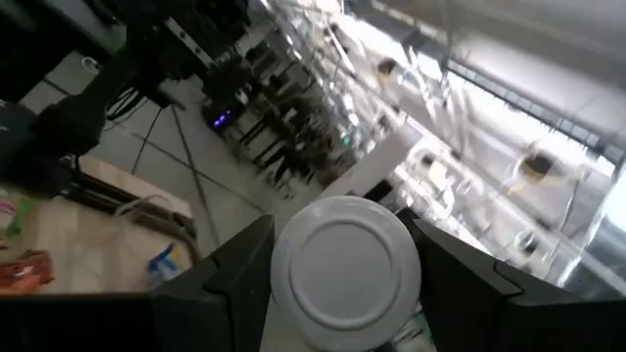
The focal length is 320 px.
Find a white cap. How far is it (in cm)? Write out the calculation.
Position in the image: (346, 272)
Opposite edges: (272, 273), (420, 273)
Size in the image = 420 - 272 = 148 px
Real size ~ 4.2 cm
Depth = focal length * real size / size in the image = 320 * 4.2 / 148 = 9.1 cm
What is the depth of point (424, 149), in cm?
480.4
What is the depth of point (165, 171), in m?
3.05
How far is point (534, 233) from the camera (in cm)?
380.3
